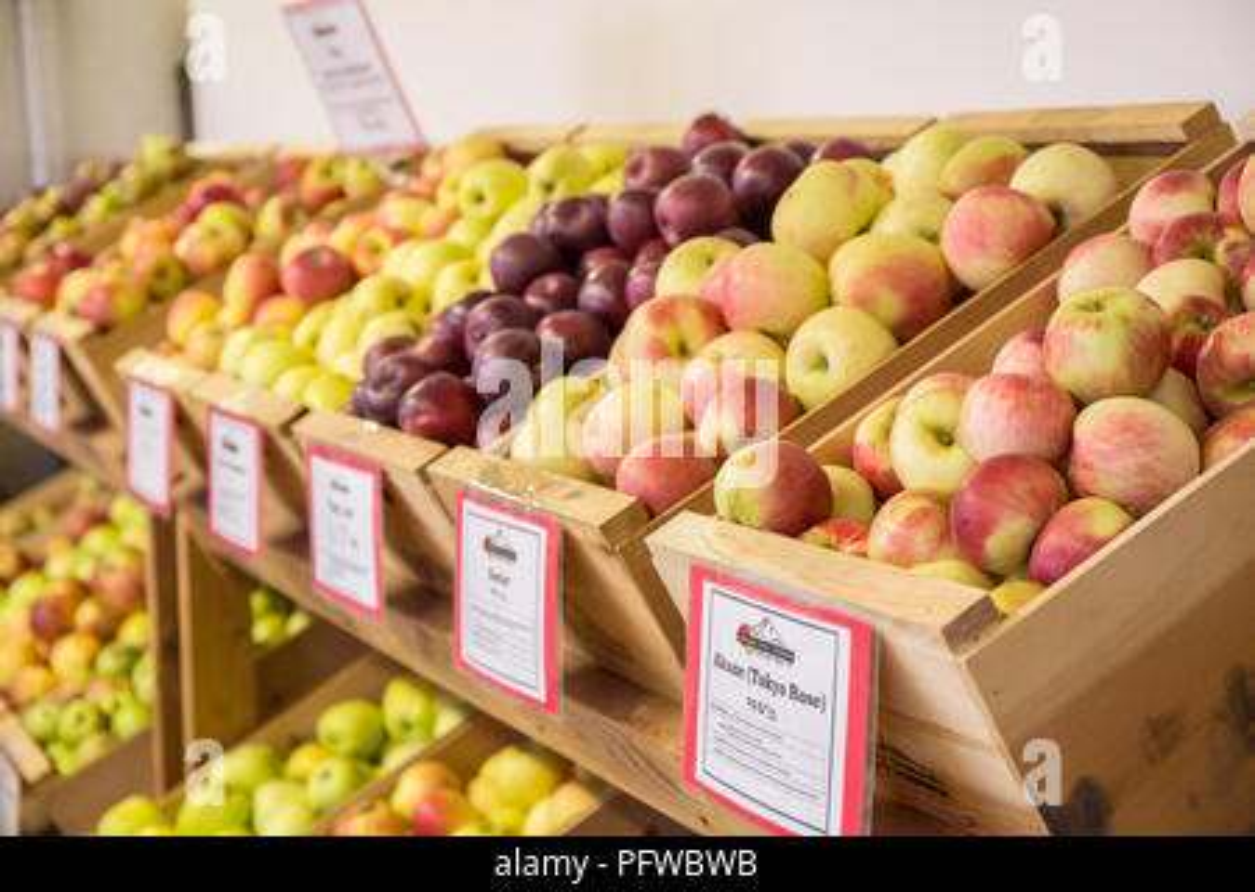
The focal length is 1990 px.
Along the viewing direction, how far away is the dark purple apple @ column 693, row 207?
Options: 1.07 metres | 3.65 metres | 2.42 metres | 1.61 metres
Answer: 1.61 metres
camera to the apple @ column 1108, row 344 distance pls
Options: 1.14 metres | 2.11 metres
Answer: 1.14 metres
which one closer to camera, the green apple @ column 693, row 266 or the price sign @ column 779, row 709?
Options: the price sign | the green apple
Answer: the price sign
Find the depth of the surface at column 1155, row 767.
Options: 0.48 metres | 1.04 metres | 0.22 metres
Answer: 1.04 metres
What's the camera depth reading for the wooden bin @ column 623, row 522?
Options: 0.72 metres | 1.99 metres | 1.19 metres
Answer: 1.19 metres
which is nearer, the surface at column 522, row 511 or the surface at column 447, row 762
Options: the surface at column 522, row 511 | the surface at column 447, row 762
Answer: the surface at column 522, row 511
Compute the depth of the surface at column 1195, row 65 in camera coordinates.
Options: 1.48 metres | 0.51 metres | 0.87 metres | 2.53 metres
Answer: 1.48 metres
